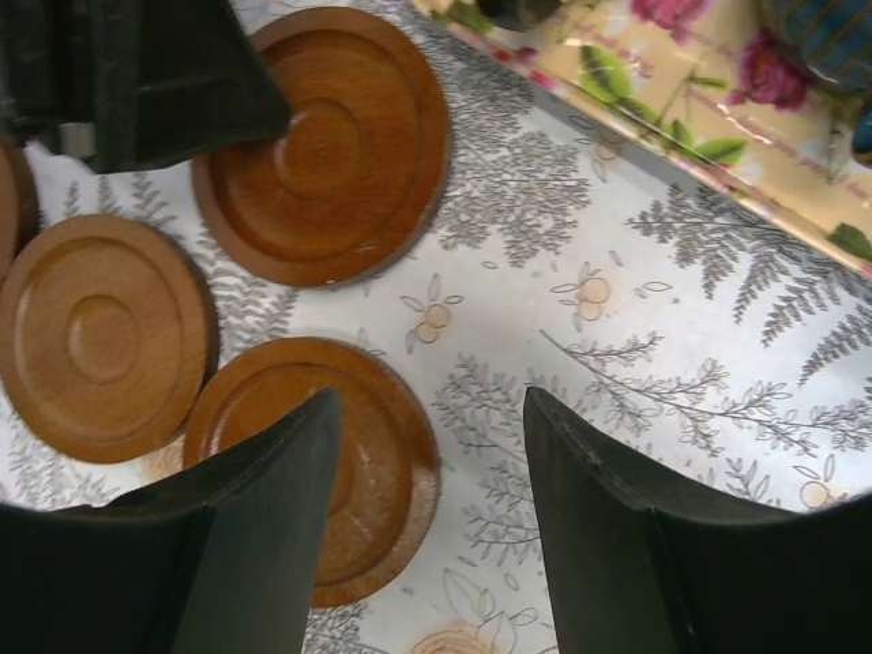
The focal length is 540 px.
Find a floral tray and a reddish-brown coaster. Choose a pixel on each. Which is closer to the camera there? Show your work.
Floral tray: pixel (686, 75), depth ≈ 18.9 cm
Reddish-brown coaster: pixel (322, 205), depth ≈ 21.2 cm
Depths: 18.9 < 21.2
Answer: floral tray
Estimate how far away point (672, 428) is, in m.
0.196
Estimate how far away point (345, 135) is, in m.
0.209
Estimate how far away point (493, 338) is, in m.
0.209
